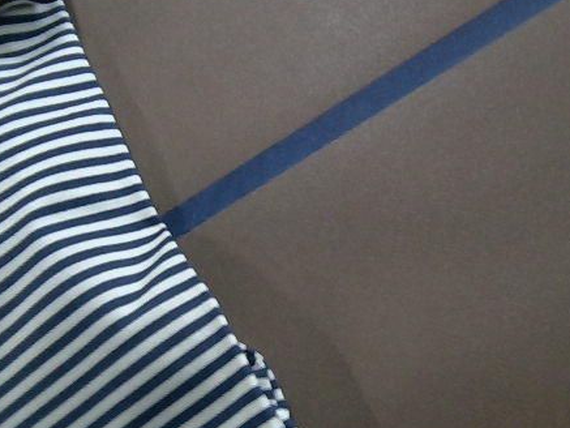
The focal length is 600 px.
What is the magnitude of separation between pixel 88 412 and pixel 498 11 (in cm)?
17.0

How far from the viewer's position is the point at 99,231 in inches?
7.38

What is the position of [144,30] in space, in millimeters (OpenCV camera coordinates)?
(-51, -66, 224)

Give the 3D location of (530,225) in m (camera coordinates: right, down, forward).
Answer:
(0.069, 0.003, 0.168)

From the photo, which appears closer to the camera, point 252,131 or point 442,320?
point 442,320

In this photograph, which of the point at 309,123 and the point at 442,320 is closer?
the point at 442,320

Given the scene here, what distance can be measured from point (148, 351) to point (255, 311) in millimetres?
34

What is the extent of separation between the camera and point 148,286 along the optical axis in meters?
0.18

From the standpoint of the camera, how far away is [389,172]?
0.602 ft

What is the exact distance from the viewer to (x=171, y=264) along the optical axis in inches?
7.19

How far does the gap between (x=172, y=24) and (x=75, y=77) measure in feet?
0.13

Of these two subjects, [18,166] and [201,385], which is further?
[18,166]

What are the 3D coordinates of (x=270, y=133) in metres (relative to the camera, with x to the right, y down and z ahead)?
(-0.005, -0.026, 0.198)

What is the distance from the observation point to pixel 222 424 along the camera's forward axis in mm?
164

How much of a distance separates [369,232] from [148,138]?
0.09 m

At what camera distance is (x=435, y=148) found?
18.2 cm

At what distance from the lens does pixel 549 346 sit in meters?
0.16

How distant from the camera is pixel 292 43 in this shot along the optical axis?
205 mm

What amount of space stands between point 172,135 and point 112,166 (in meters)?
0.02

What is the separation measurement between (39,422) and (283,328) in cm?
7.4

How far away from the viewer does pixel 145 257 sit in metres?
0.18
